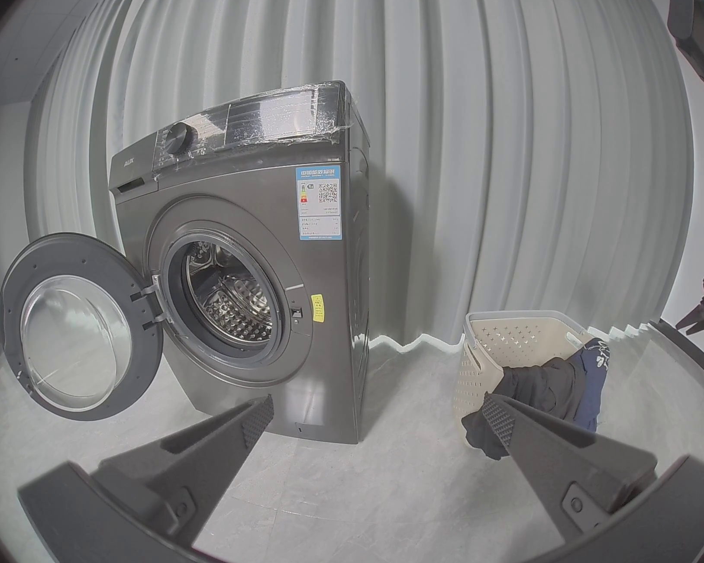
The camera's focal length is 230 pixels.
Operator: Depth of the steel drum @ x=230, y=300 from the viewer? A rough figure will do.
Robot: Around 74 centimetres
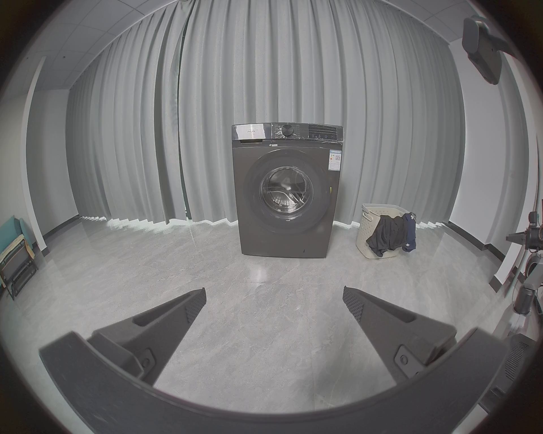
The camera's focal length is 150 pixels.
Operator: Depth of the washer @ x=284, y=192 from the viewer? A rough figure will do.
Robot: Around 82 centimetres
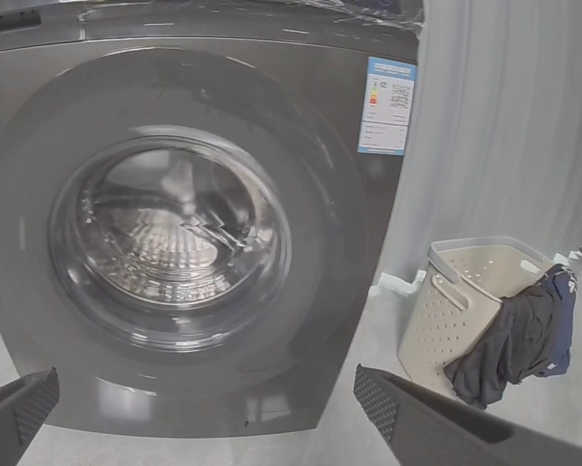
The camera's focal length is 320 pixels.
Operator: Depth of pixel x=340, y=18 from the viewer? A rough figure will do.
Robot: Around 30 centimetres
